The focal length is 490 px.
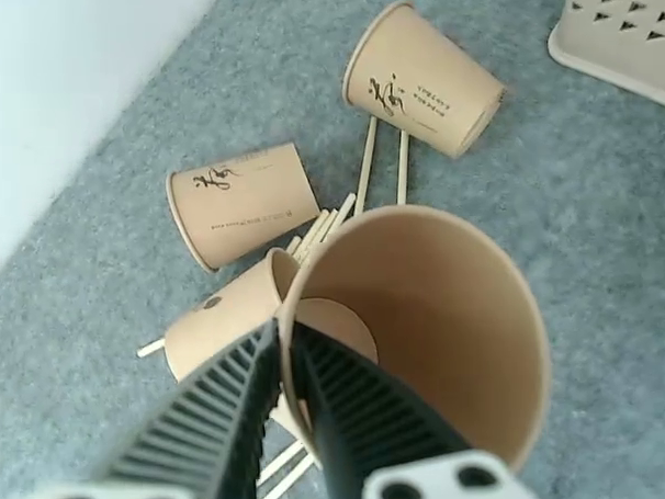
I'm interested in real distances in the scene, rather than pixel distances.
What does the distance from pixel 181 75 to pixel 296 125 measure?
0.397ft

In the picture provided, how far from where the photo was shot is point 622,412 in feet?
0.927

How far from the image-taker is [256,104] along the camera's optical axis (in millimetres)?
397

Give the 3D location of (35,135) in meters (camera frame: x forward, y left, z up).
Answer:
(0.385, 0.229, 0.088)

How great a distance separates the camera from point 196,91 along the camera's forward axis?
41.6 centimetres

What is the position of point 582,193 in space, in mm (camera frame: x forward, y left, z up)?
(317, -159, 36)

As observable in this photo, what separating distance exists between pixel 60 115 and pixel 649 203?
423 millimetres

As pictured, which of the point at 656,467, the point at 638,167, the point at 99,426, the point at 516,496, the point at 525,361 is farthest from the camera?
the point at 99,426

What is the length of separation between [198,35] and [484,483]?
440mm

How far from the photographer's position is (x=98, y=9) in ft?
1.200

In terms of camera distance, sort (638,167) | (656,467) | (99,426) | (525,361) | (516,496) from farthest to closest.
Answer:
(99,426) > (638,167) > (656,467) > (525,361) > (516,496)

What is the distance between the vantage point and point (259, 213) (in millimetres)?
316

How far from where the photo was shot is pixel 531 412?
12.8cm

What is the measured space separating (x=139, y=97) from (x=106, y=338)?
0.206 meters

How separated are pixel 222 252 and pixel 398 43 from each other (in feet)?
0.561

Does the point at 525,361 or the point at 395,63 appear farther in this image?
the point at 395,63

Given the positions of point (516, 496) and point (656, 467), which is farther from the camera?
point (656, 467)

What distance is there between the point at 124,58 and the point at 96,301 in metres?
0.197

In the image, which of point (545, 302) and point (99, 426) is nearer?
point (545, 302)

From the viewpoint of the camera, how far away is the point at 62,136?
402mm

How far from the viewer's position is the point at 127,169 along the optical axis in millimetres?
415

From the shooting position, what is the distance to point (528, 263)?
31.5cm

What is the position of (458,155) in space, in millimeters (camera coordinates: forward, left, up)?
(321, -81, 61)
